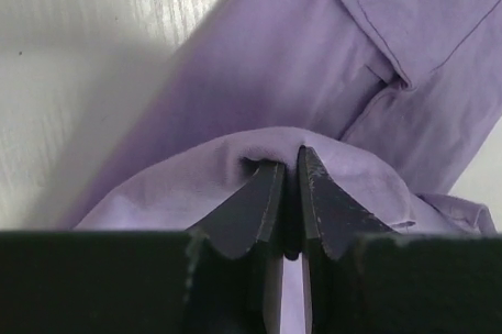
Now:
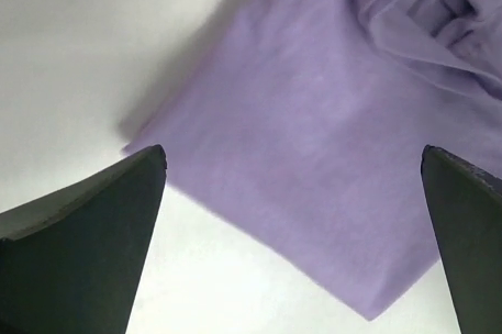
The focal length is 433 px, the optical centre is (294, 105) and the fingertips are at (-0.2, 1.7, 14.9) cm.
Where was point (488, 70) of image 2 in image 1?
[423, 135]
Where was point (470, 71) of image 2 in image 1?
[402, 146]
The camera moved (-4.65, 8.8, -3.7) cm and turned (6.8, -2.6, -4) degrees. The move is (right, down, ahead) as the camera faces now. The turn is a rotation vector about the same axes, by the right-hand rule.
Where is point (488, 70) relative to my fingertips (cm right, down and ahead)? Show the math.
Same point in image 1: (423, 135)
Lens distortion: small
With the camera's turn undone = (423, 135) rotated by (-6.8, 2.6, 4) degrees = (443, 198)
Parallax in y = 198 - 70 = 128 px
Pixels from centre = 198 - 105 = 93 px
Depth = (focal length * move down - pixels from centre * move ahead) / parallax = (433 * 8.8 - 93 * (-3.7)) / 128 = (3810.4 - (-344.1)) / 128 = 4154.5 / 128 = 32.5 cm
Right of the camera = (x - centre x) * depth / focal length = (488 - 294) * 32.5 / 433 = 14.6 cm
Down from the camera = (y - centre y) * depth / focal length = (70 - 105) * 32.5 / 433 = -2.6 cm
Offset = (right, down, depth) - fingertips = (14.6, -2.6, 32.5) - (-0.2, 1.7, 14.9) = (14.8, -4.3, 17.6) cm
If I closed now, would that point be between the fingertips? no
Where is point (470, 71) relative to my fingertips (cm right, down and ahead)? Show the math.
Same point in image 1: (402, 146)
Lens distortion: small
With the camera's turn undone = (402, 146) rotated by (-6.8, 2.6, 4) degrees = (420, 208)
Parallax in y = 208 - 71 = 137 px
Pixels from centre = 208 - 105 = 103 px
Depth = (focal length * move down - pixels from centre * move ahead) / parallax = (433 * 8.8 - 103 * (-3.7)) / 137 = (3810.4 - (-381.1)) / 137 = 4191.5 / 137 = 30.6 cm
Right of the camera: about 12.6 cm
Down from the camera: about -2.4 cm
Offset = (right, down, depth) - fingertips = (12.6, -2.4, 30.6) - (-0.2, 1.7, 14.9) = (12.8, -4.1, 15.7) cm
If I closed now, would that point be between the fingertips? no
